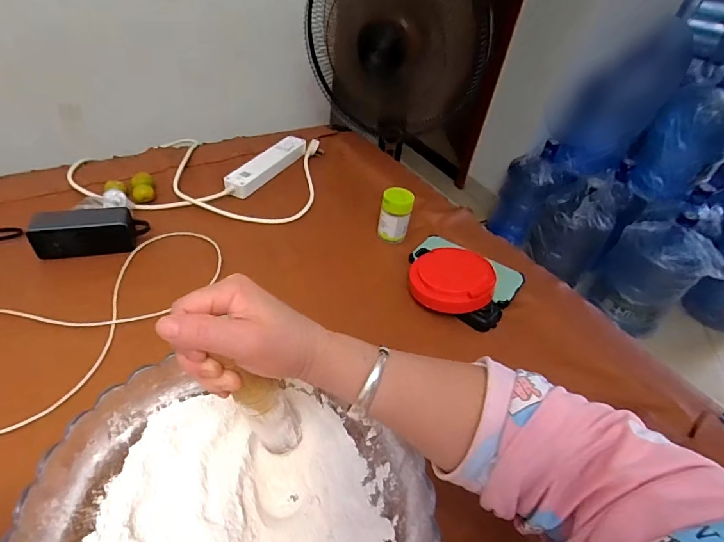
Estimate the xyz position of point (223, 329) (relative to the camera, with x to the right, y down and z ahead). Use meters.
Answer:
(-0.086, 0.036, 0.247)

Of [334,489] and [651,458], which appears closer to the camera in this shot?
[651,458]

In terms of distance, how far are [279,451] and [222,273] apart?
0.315 meters

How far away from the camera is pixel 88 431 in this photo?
0.322m

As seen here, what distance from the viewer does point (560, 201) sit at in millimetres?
1582

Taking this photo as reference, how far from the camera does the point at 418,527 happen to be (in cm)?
30.8

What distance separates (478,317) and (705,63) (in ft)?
5.568

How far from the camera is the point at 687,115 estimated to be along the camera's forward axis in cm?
145.3

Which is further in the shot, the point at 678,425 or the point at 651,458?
the point at 678,425

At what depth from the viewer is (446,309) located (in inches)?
22.33

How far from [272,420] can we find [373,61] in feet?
2.576

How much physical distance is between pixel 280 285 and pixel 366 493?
13.19 inches

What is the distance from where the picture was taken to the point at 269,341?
0.260m

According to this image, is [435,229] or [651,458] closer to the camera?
[651,458]

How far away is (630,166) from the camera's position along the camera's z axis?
1.657 m

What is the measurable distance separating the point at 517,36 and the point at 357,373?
1962mm

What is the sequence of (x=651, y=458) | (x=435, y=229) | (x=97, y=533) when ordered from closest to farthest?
(x=651, y=458), (x=97, y=533), (x=435, y=229)

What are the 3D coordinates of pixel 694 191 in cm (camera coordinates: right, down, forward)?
(119.3, -28.8, 157.1)

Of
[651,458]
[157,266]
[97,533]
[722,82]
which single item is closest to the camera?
[651,458]

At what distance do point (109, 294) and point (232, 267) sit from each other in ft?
0.554

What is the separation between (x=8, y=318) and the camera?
1.627ft

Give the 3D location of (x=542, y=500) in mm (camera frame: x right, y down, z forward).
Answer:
(117, 150, 273)

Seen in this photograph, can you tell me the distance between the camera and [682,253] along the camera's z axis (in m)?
1.386
